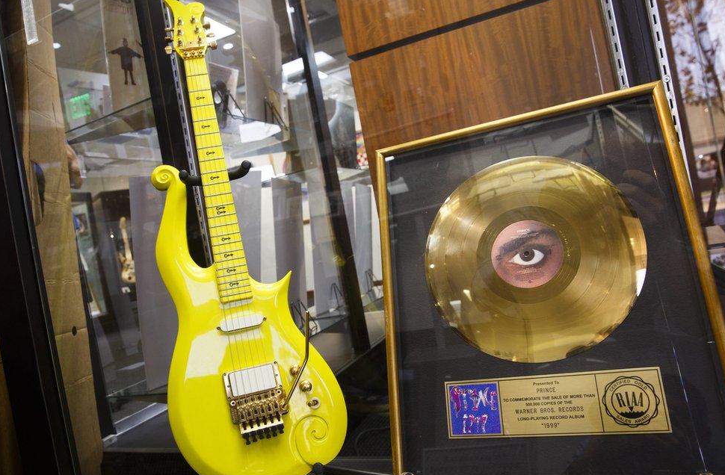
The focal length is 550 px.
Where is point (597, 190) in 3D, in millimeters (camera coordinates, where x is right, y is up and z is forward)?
(333, 66, 780)

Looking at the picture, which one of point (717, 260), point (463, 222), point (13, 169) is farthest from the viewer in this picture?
point (13, 169)

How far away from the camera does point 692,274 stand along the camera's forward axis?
0.72m

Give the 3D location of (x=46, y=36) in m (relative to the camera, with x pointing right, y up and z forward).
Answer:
(-0.78, 0.49, 1.35)

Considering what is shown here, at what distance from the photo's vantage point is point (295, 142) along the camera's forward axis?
4.48 feet

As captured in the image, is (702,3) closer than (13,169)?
Yes

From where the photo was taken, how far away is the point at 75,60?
148 centimetres

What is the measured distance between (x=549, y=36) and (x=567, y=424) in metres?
0.62

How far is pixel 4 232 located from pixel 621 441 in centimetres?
125

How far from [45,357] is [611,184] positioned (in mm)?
1187

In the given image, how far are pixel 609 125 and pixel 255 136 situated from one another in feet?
2.75

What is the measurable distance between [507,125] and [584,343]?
1.10ft

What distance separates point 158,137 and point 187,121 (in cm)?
9

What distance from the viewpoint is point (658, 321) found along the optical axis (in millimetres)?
733

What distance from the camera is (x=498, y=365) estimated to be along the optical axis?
804mm

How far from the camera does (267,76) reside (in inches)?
52.8

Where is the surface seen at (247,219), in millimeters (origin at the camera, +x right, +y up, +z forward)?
(-272, 43, 1294)

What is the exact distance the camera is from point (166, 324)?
1.37 m

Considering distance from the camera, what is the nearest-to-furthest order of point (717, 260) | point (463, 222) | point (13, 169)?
1. point (717, 260)
2. point (463, 222)
3. point (13, 169)

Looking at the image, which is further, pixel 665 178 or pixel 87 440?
pixel 87 440

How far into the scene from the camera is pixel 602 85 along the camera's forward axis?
90 centimetres

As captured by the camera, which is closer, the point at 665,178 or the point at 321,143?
the point at 665,178

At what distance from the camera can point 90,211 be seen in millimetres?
1528
